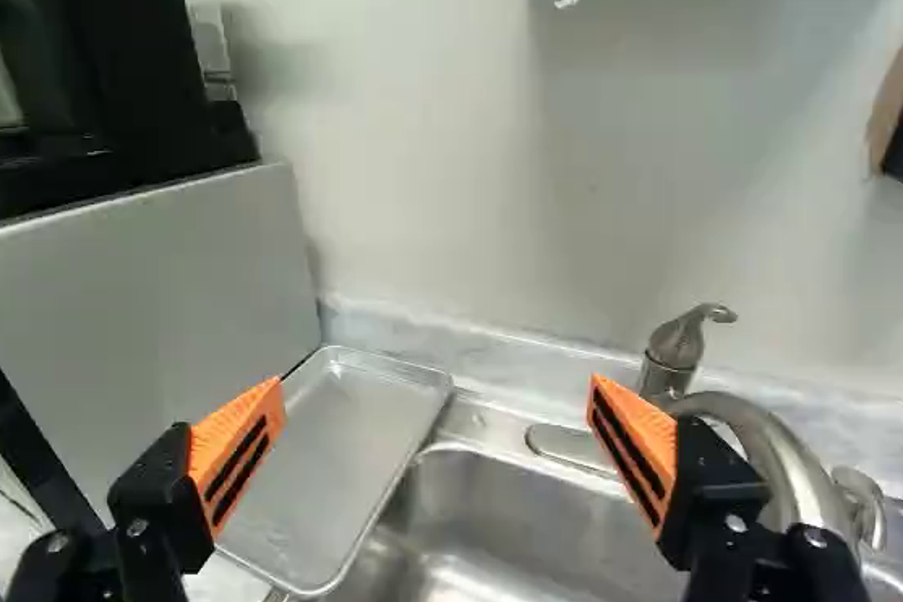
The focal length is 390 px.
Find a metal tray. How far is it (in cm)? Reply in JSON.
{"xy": [346, 461], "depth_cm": 46.2}
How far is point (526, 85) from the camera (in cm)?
42.4
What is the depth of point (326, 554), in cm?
36.5
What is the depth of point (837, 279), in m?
0.39
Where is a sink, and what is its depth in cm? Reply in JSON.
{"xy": [532, 550], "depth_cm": 48.2}
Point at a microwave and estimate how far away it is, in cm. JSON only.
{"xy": [161, 322], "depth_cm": 37.0}
